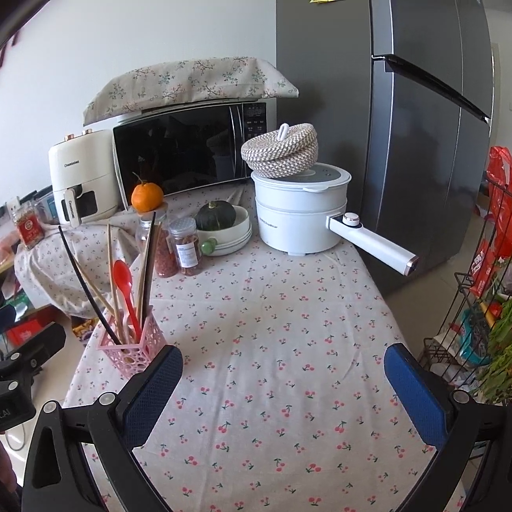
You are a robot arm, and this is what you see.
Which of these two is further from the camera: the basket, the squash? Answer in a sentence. The squash is the more distant one.
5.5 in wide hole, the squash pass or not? yes
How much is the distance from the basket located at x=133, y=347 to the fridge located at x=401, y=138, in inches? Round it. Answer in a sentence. The distance is about 27 in.
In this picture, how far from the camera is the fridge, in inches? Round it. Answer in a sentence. The camera is 19 in from the fridge.
